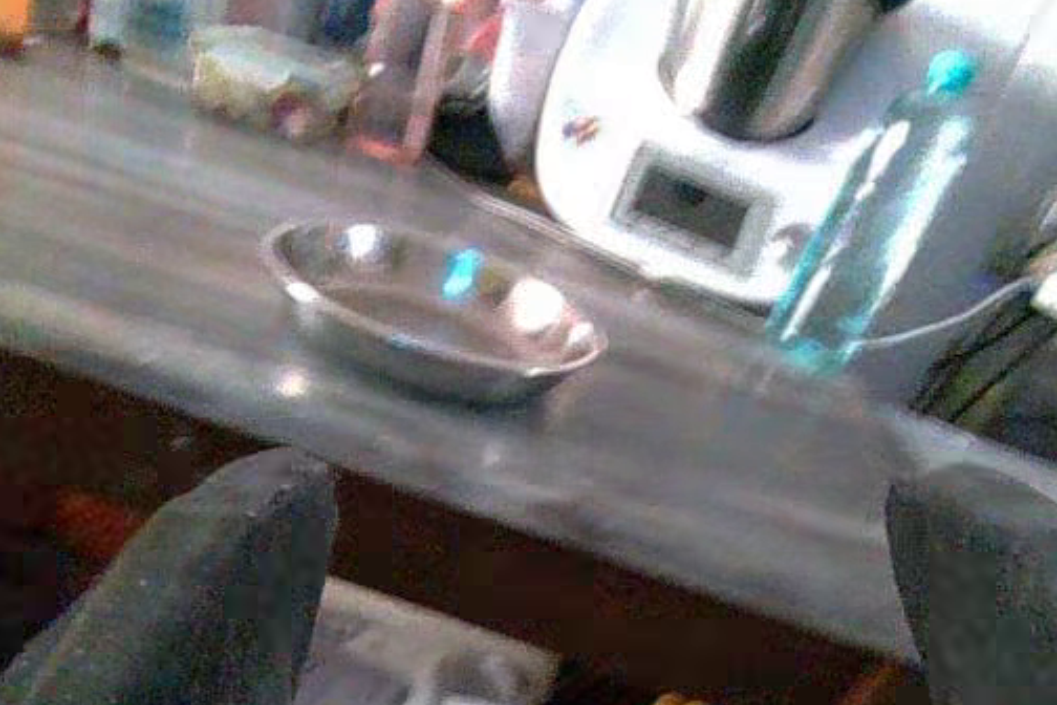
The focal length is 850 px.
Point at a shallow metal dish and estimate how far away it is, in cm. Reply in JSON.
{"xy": [430, 313], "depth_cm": 42.1}
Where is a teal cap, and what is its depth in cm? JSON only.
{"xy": [953, 68], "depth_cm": 56.8}
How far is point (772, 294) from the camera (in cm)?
67.7
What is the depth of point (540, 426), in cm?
37.1
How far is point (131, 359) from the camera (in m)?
0.308
